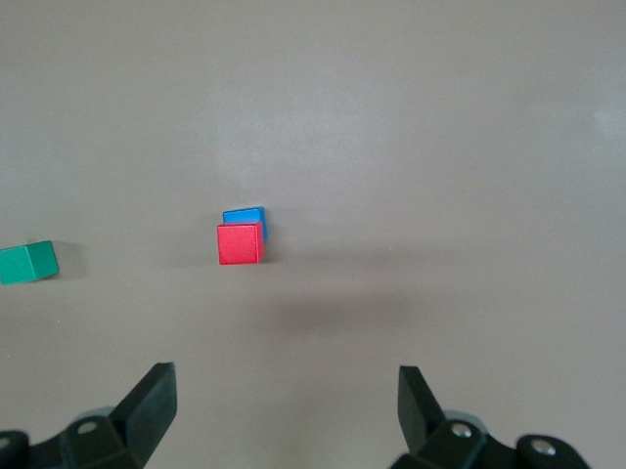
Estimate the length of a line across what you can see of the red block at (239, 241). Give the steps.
Real size: about 4.9 cm
Endpoints: (239, 222), (241, 262)
Size in the image = sqrt((241 - 239)^2 + (262 - 222)^2) = 40 px
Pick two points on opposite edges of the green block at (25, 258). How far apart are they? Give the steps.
Real size: about 4.9 cm
Endpoints: (23, 246), (30, 280)
Size in the image = sqrt((30 - 23)^2 + (280 - 246)^2) = 35 px
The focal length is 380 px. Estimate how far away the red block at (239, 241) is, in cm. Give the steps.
Depth = focal length * real size / size in the image = 380 * 4.9 / 40 = 46.6 cm
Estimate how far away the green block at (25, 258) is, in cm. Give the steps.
Depth = focal length * real size / size in the image = 380 * 4.9 / 35 = 53.2 cm
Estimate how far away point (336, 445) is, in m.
0.60
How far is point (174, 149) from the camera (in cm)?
54.5
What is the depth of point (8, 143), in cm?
54.3
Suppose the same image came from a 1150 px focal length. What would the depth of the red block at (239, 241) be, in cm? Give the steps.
Depth = focal length * real size / size in the image = 1150 * 4.9 / 40 = 140.9 cm
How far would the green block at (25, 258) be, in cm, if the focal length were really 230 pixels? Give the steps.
Depth = focal length * real size / size in the image = 230 * 4.9 / 35 = 32.2 cm
